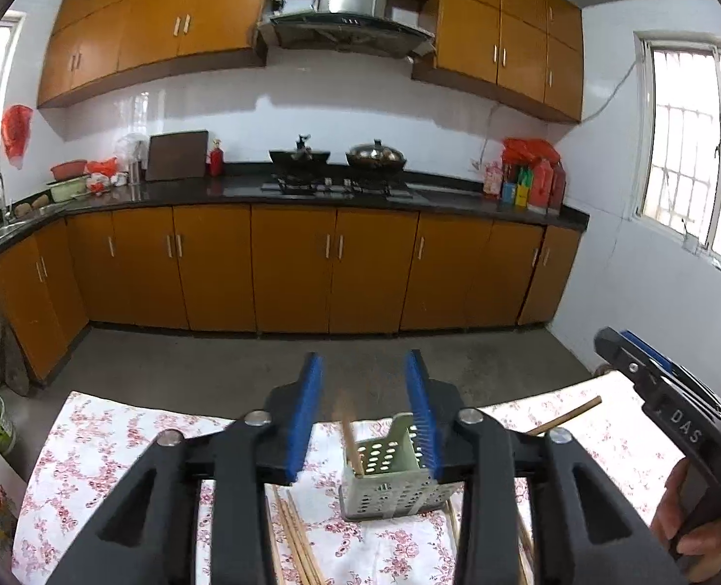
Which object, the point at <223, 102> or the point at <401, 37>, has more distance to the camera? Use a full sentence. Seen from the camera, of the point at <223, 102> and the point at <401, 37> the further one is the point at <223, 102>.
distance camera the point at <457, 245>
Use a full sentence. Looking through the camera, the point at <457, 245> is about 1.5 metres away.
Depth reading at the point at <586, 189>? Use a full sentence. The camera's distance to the point at <586, 189> comes out to 1.5 metres.
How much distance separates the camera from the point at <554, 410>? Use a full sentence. The photo places the point at <554, 410> at a depth of 0.5 metres.
